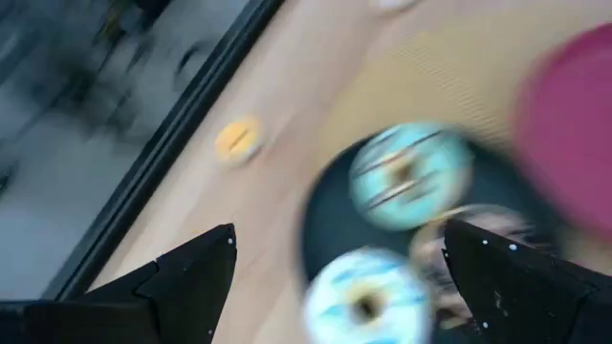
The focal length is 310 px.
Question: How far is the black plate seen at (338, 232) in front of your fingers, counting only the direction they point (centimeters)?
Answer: 14.4 cm

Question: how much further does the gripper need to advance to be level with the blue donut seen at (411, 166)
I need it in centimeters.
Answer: 12.8 cm

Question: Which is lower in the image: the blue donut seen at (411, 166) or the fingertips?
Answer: The fingertips

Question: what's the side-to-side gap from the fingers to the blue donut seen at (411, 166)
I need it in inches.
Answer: 2.7 in right

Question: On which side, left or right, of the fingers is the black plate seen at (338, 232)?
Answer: Right

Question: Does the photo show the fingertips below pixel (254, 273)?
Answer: No

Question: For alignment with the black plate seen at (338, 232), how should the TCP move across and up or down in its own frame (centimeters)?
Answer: 1.6 cm right, 8.6 cm down

